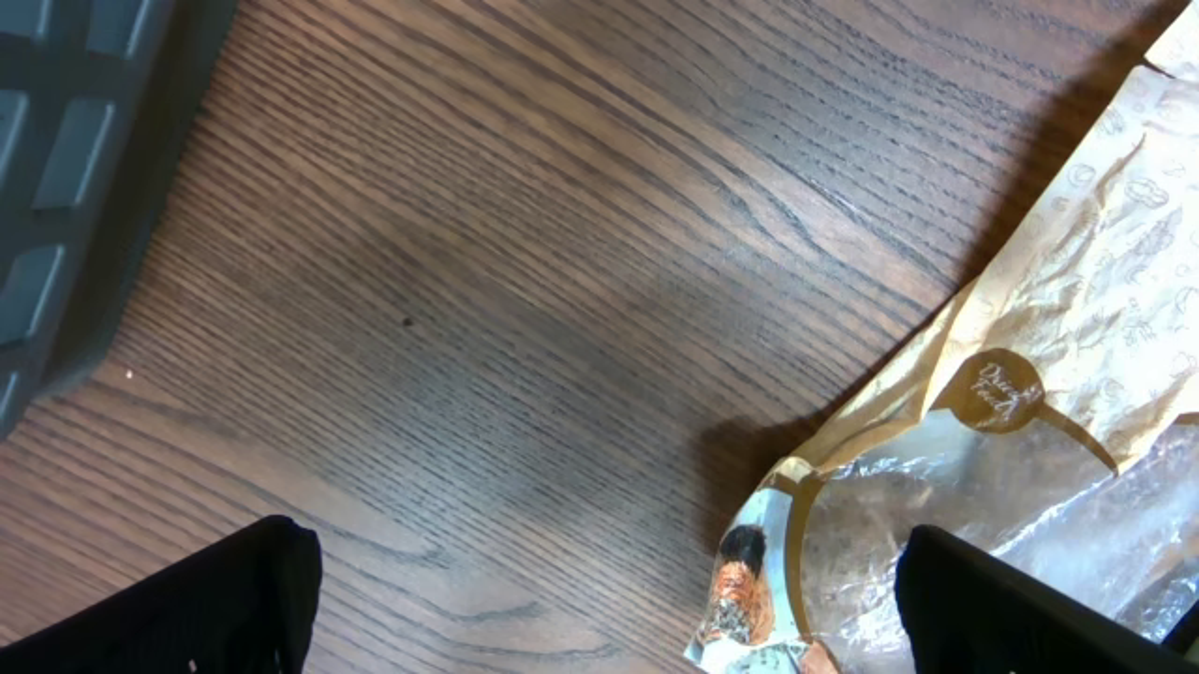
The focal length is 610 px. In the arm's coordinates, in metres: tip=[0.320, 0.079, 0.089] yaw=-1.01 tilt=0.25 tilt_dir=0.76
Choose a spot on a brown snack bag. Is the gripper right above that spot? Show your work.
Brown snack bag: pixel (1014, 439)
Spot straight below the gripper: (616, 380)
Gap right in the image ≈ 0.106 m
Gap up in the image ≈ -0.005 m
Image right, in the arm's axes = (cos(yaw), sin(yaw)) = (cos(-1.01), sin(-1.01)) = (0.532, -0.847)
Image up, in the arm's axes = (-sin(yaw), cos(yaw)) = (0.847, 0.532)
Move = gap right × image right + gap up × image up = 0.106 × (0.532, -0.847) + (-0.005) × (0.847, 0.532) = (0.052, -0.092) m
Goal = tip + move = (0.320, 0.079) + (0.052, -0.092) = (0.372, -0.013) m
Distance to move = √(0.052² + (-0.092)²) = 0.106 m
Lined up (within 0.02 m)? 0.106 ≥ 0.02, so no
